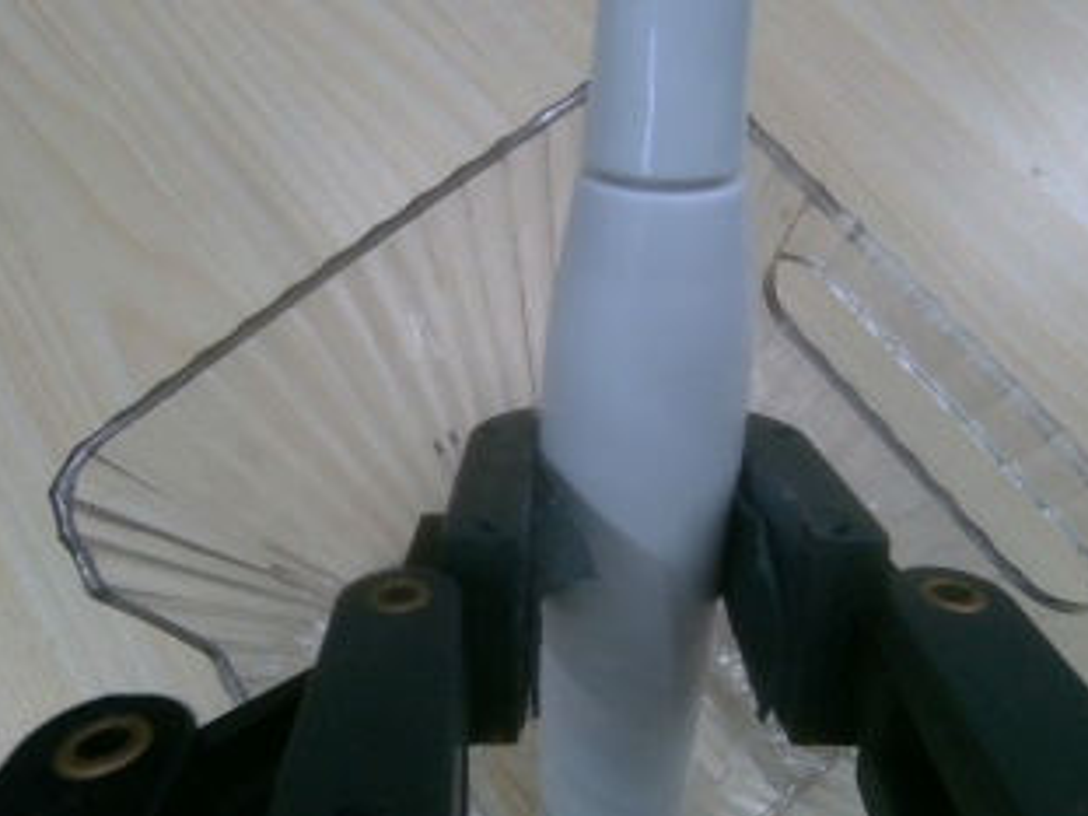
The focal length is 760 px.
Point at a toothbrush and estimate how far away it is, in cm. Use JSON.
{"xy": [648, 316], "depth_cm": 7.7}
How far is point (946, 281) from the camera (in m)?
0.214
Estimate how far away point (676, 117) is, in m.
0.071
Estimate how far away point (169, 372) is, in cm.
20.3
